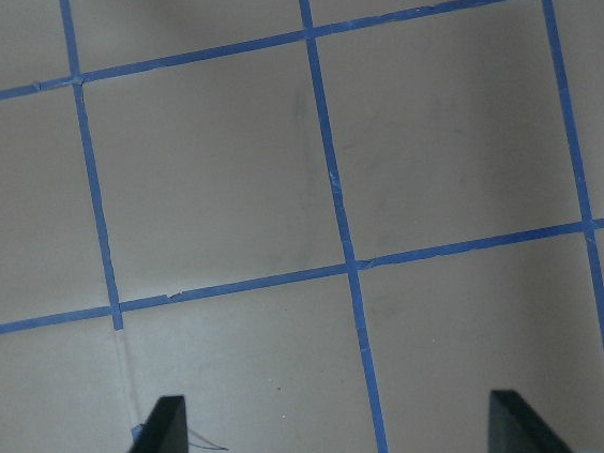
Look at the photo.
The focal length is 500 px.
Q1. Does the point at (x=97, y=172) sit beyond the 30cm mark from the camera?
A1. Yes

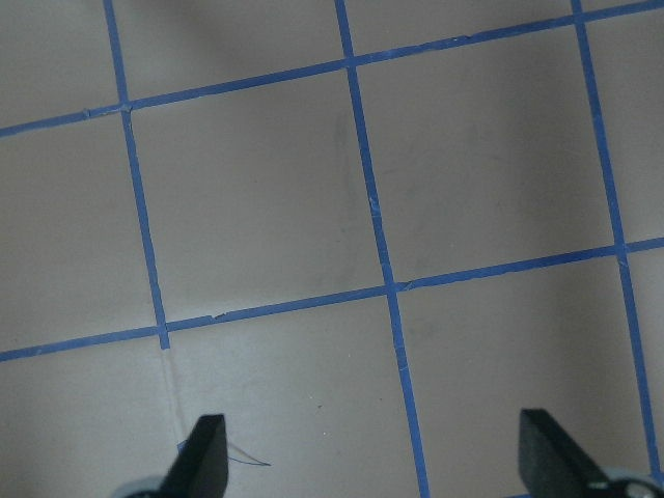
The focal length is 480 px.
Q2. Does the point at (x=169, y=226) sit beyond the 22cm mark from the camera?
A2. Yes

